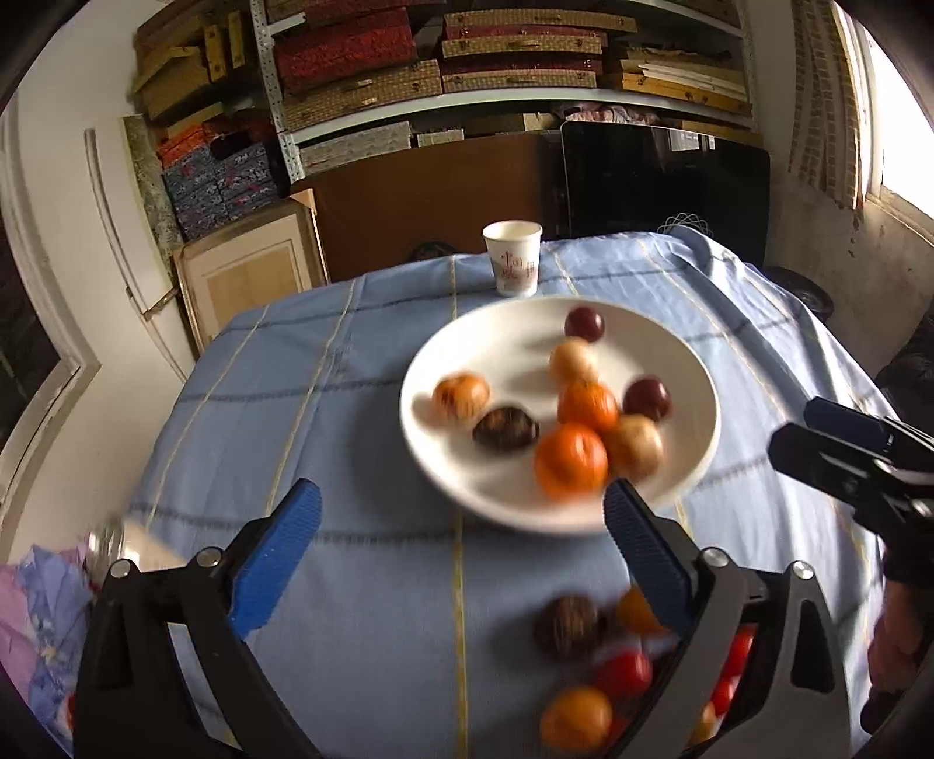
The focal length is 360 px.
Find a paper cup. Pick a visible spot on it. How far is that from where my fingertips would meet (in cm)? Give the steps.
Where the fingertips would meet: at (461, 478), depth: about 13.1 cm
Paper cup: at (513, 243), depth: about 39.1 cm
Forward = object depth - fingertip depth = 39.1 - 13.1 = 26.0 cm
Right of the fingertips: about 6.0 cm
Down from the fingertips: about -19.8 cm
Straight-line distance = sqrt(forward^2 + right^2 + down^2) = sqrt(26.0^2 + 6.0^2 + (-19.8)^2) = 33.2 cm
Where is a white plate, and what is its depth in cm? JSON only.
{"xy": [504, 341], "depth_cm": 35.7}
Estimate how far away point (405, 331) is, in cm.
42.3
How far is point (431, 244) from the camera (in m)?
1.205
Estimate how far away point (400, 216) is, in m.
1.136
